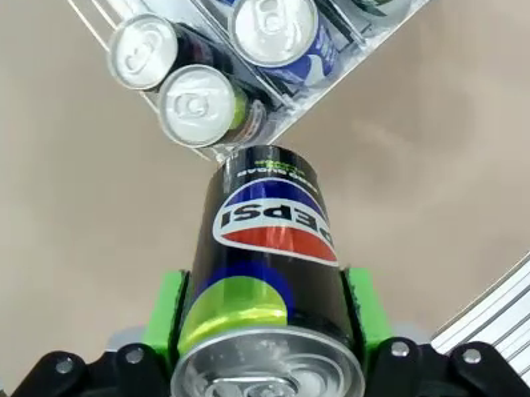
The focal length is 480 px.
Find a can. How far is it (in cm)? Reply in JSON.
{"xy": [268, 369], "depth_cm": 10.3}
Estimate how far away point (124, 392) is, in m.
0.088
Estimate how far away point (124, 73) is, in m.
0.310
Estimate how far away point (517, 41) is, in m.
0.360
